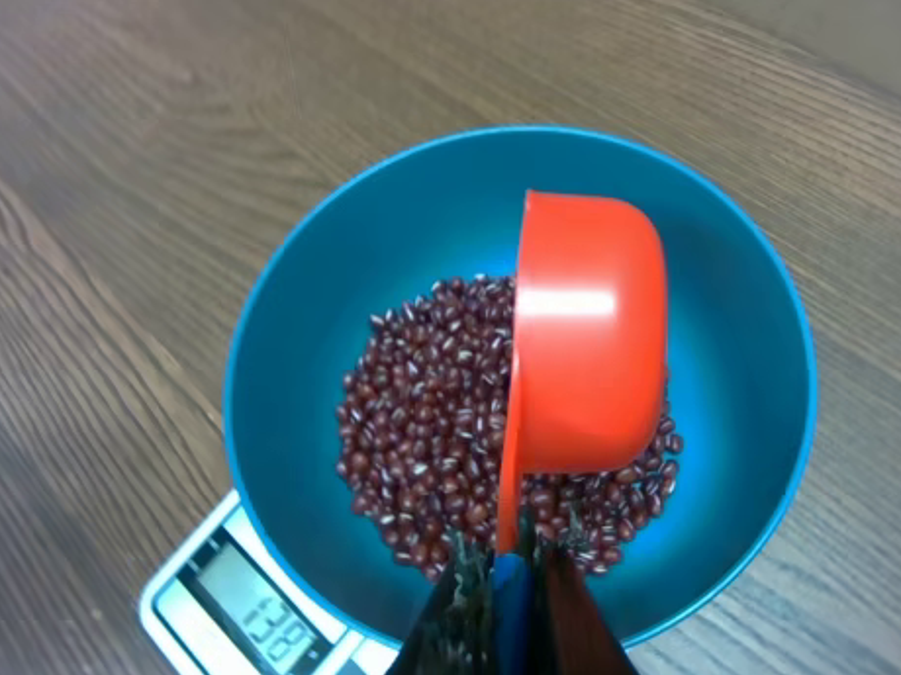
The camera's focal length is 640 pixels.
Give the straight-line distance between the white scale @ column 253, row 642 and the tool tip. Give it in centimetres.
18.5 cm

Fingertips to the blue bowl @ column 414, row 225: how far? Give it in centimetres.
16.7 cm

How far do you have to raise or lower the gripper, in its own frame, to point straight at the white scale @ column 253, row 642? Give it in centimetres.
down: 12.4 cm

